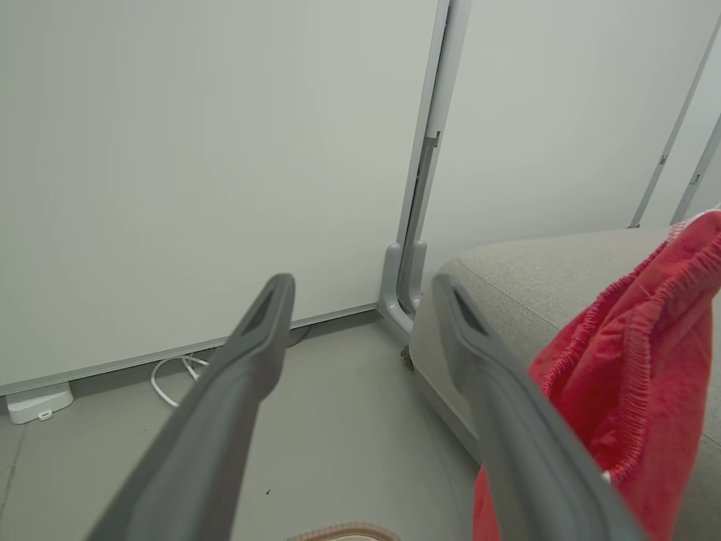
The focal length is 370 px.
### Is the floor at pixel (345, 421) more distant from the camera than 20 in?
Yes

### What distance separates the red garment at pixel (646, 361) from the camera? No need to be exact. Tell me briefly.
The camera is separated from the red garment at pixel (646, 361) by 16 cm.

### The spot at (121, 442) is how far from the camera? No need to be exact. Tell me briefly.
The spot at (121, 442) is at a depth of 62 cm.

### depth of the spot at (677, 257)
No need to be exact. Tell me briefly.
The z-distance from the camera to the spot at (677, 257) is 16 cm.

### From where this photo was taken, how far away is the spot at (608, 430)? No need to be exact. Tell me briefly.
Measured from the camera, the spot at (608, 430) is 18 cm away.

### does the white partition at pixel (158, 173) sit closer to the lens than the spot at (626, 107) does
Yes

